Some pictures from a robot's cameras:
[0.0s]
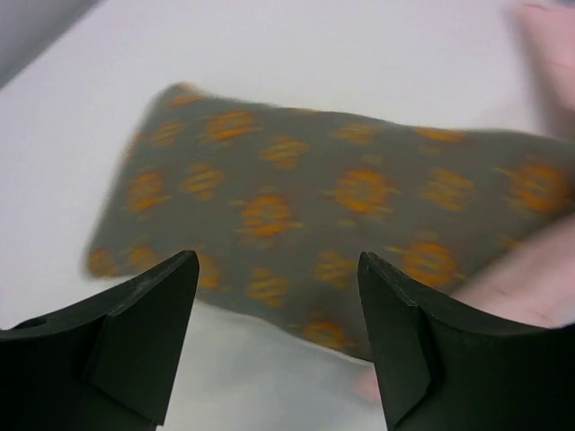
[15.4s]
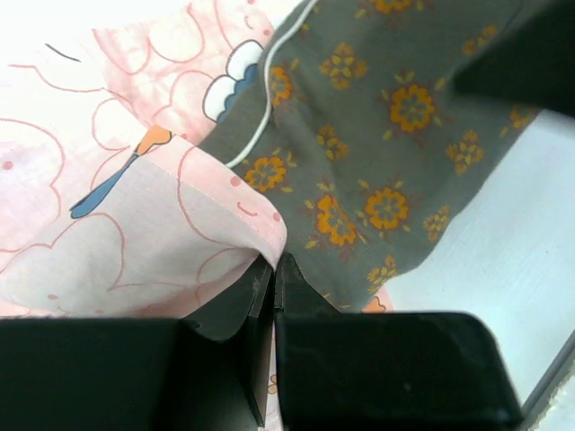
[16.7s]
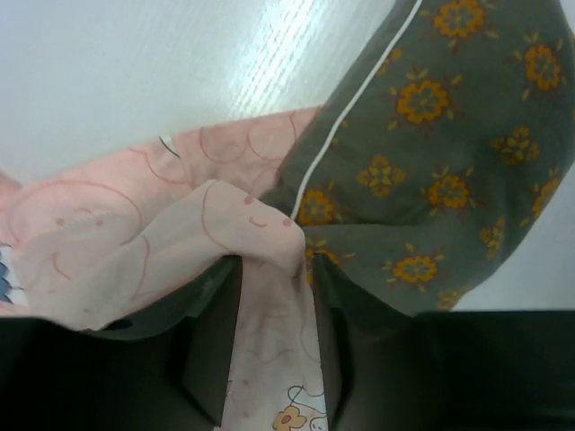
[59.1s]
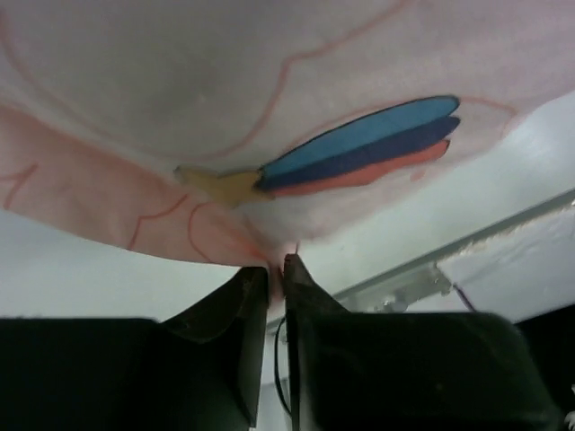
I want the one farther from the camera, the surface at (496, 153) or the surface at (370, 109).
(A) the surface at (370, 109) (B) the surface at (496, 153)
(B) the surface at (496, 153)
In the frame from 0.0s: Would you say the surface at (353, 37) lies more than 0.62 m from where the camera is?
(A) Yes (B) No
(B) No
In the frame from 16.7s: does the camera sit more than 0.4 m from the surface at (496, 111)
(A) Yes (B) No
(B) No
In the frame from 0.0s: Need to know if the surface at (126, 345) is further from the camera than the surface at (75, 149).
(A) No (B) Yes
(A) No
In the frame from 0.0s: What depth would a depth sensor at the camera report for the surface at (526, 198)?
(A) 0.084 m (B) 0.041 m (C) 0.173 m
(C) 0.173 m
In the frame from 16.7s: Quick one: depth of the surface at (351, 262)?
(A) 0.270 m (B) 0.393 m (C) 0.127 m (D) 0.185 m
(D) 0.185 m
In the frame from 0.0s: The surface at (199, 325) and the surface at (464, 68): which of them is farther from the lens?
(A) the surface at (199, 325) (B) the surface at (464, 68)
(A) the surface at (199, 325)
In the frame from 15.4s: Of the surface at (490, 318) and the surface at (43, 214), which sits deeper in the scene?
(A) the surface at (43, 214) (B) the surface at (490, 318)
(B) the surface at (490, 318)
